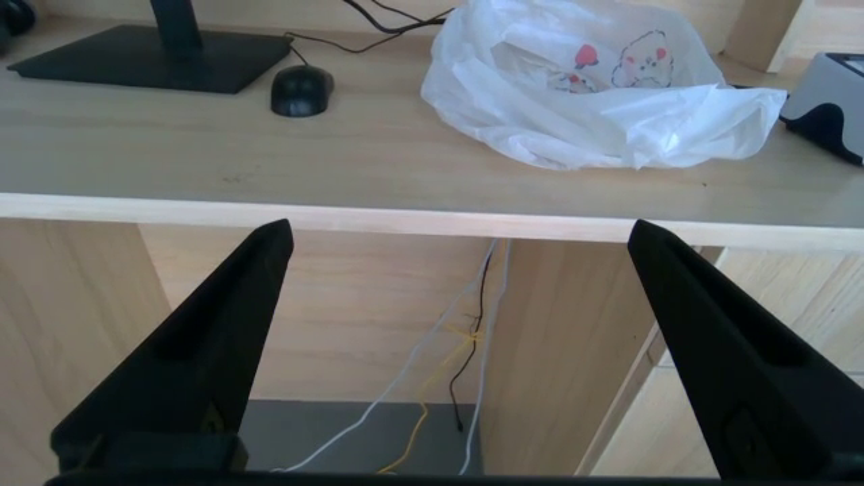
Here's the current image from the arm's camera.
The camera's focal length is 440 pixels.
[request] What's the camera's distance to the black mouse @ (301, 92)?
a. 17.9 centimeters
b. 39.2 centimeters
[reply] b. 39.2 centimeters
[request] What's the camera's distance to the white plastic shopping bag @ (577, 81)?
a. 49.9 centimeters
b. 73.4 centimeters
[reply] a. 49.9 centimeters
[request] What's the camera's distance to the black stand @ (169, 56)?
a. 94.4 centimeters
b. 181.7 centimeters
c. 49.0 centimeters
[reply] c. 49.0 centimeters
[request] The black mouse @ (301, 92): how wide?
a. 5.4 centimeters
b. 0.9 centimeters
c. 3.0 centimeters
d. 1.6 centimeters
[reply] a. 5.4 centimeters
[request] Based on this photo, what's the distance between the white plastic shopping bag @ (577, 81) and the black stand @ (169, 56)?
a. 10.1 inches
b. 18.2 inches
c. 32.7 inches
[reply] b. 18.2 inches
